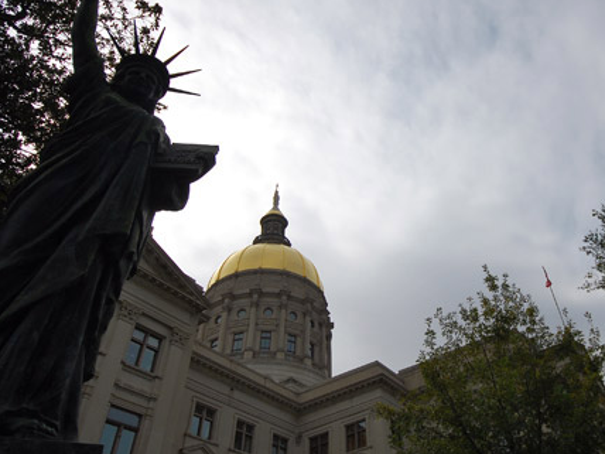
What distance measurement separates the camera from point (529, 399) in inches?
561

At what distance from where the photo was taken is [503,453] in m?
13.9

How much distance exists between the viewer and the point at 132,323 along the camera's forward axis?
26735mm

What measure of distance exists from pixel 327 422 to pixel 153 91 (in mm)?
31372

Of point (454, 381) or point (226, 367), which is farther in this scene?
point (226, 367)

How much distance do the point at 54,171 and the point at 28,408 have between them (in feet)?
5.02

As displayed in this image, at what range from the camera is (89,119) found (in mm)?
4254

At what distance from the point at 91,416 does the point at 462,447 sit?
14.7 meters

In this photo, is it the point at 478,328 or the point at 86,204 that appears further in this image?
the point at 478,328

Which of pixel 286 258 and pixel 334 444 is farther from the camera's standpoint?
pixel 286 258

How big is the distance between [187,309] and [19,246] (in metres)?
26.3

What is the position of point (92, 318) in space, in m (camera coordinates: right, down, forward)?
(-1.17, 0.51, 3.65)

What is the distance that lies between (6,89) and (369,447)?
83.3ft

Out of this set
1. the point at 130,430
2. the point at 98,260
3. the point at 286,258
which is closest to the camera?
the point at 98,260

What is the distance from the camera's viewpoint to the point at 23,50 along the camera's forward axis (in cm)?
1113

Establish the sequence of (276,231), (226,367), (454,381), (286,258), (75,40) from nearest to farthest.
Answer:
(75,40), (454,381), (226,367), (286,258), (276,231)

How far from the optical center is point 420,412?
16.7 metres

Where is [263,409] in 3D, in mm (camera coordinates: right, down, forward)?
(-1855, 9838, 33222)

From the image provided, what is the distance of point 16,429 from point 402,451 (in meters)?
15.4

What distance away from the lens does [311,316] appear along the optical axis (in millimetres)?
52203

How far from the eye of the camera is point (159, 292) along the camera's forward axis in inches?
1119

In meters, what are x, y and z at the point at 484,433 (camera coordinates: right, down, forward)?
(4.62, 5.19, 14.42)

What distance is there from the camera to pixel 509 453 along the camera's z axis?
1377 centimetres
